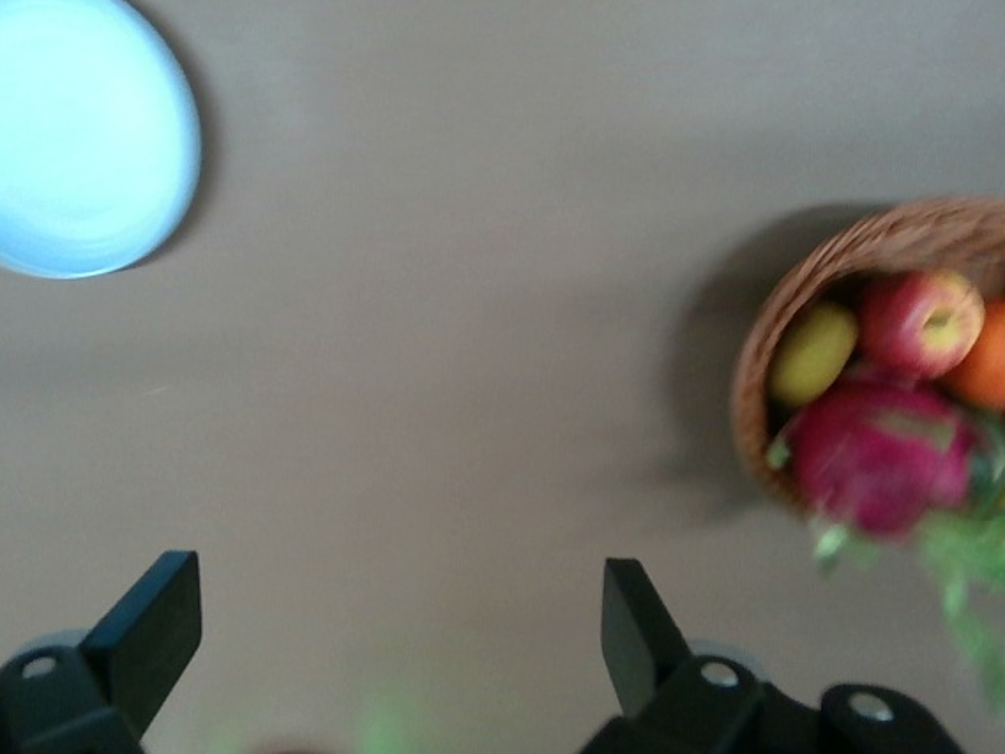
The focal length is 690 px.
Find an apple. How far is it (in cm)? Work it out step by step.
Position in the image: (921, 316)
Endpoints: (921, 271), (921, 377)
Size in pixels = 377 − 271 = 106 px
True size ≈ 6.9 cm
Distance = focal length × true size ÷ size in pixels = 690 × 6.9 ÷ 106 = 44.9 cm
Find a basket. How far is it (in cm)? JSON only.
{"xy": [940, 232], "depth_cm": 44.3}
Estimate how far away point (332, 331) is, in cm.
51.5
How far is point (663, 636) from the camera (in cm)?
11.8
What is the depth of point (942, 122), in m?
0.462
